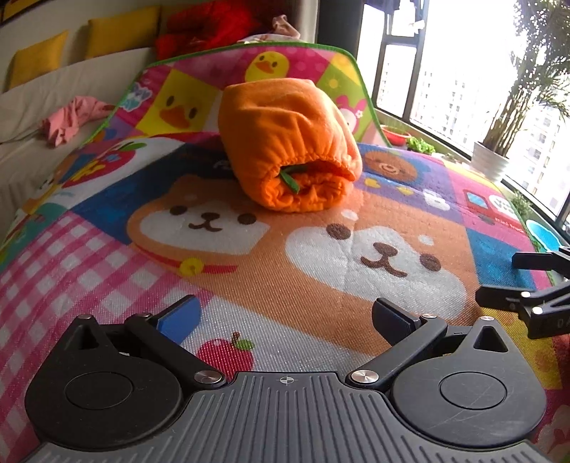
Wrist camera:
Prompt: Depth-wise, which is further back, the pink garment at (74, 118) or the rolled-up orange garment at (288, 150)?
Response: the pink garment

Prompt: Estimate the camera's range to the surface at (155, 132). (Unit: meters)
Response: about 0.605m

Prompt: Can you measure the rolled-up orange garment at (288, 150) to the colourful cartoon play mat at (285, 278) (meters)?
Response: about 0.099m

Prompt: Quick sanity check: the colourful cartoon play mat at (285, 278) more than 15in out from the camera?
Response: no

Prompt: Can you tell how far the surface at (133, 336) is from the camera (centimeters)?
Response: about 7.9cm

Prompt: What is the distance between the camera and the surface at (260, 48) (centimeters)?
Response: about 51.2cm

